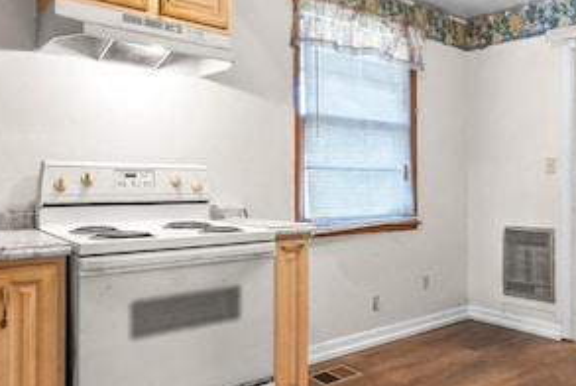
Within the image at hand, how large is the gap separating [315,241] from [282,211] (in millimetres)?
343

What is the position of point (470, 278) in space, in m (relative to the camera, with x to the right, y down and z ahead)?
(1.49, 0.69, 4.47)

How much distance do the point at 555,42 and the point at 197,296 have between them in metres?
3.15

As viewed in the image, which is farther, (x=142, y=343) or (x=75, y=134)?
(x=75, y=134)

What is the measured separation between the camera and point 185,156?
9.39 feet

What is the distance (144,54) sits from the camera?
256 cm

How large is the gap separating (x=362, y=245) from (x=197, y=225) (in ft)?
4.86

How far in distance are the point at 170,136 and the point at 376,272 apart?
1.74 m

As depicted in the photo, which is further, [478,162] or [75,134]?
[478,162]

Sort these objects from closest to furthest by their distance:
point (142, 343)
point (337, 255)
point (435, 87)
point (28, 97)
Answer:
point (142, 343) → point (28, 97) → point (337, 255) → point (435, 87)

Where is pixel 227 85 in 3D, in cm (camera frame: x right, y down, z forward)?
(-32, -58, 301)

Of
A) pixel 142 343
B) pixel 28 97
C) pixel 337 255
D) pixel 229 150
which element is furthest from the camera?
pixel 337 255

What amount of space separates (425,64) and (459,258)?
1546mm

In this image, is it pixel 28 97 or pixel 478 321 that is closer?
pixel 28 97

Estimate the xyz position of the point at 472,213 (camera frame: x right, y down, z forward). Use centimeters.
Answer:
(151, 16, 446)

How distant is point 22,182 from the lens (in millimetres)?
2394

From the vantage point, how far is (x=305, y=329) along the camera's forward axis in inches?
103

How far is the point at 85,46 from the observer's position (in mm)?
2457

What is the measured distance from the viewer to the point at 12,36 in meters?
2.36

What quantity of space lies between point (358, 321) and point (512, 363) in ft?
3.19

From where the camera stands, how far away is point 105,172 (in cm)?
254

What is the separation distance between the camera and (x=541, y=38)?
397 cm

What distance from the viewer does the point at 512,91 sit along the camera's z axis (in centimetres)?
417
